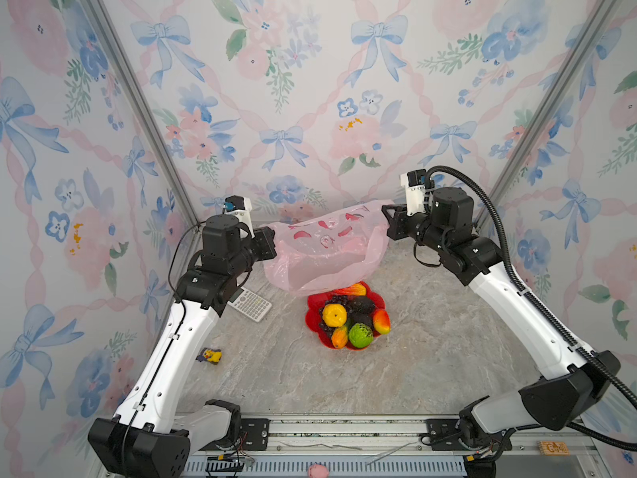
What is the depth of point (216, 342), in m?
0.92
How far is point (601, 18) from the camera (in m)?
0.72
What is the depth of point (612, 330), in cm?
69.1
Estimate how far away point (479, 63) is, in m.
0.83
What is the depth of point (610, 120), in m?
0.72
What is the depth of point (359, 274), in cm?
78.6
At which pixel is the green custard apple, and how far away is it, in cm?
(360, 335), 83.0 cm
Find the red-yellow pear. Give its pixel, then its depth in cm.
(381, 320), 88.0 cm
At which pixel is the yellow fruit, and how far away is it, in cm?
(334, 315), 86.6 cm
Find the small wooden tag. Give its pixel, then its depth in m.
(547, 447), 0.732 m
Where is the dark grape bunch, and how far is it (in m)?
(344, 300), 0.973 m
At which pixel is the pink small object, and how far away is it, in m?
(315, 470), 0.691 m
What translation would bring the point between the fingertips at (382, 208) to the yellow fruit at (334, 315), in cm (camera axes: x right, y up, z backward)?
-11.2, -29.1, -13.5
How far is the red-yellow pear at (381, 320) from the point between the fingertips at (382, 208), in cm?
34.3
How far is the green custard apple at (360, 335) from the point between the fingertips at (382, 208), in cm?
35.6
